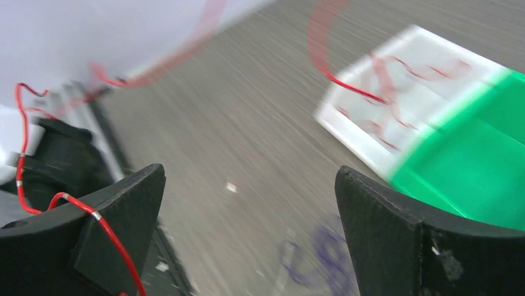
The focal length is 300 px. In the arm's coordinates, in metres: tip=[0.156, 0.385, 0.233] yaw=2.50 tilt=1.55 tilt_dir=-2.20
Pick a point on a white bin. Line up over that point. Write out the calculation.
White bin: pixel (357, 142)
Spot straight below the gripper: (286, 276)
Error right in the image ~ 0.099 m
Error up in the image ~ 0.138 m
Image right, in the arm's axes = (cos(yaw), sin(yaw)) = (cos(2.50), sin(2.50)) = (-0.801, 0.598)
Image up, in the arm's axes = (-sin(yaw), cos(yaw)) = (-0.598, -0.801)
Move = error right * image right + error up * image up = 0.099 * (-0.801, 0.598) + 0.138 * (-0.598, -0.801) = (-0.162, -0.051) m
New position = tip + move = (0.156, 0.385) + (-0.162, -0.051) = (-0.006, 0.334) m
Length of the move = sqrt((-0.162)**2 + (-0.051)**2) = 0.170 m
Lined up before the move (within 0.02 m)? 0.170 >= 0.02, so no
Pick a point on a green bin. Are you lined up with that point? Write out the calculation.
Green bin: pixel (486, 146)
Spot straight below the gripper: (286, 276)
Error right in the image ~ 0.259 m
Error up in the image ~ 0.136 m
Image right, in the arm's axes = (cos(yaw), sin(yaw)) = (cos(2.50), sin(2.50)) = (-0.801, 0.598)
Image up, in the arm's axes = (-sin(yaw), cos(yaw)) = (-0.598, -0.801)
Move = error right * image right + error up * image up = 0.259 * (-0.801, 0.598) + 0.136 * (-0.598, -0.801) = (-0.289, 0.046) m
New position = tip + move = (0.156, 0.385) + (-0.289, 0.046) = (-0.133, 0.431) m
Length of the move = sqrt((-0.289)**2 + 0.046**2) = 0.293 m
Lined up (within 0.02 m)? 0.293 >= 0.02, so no
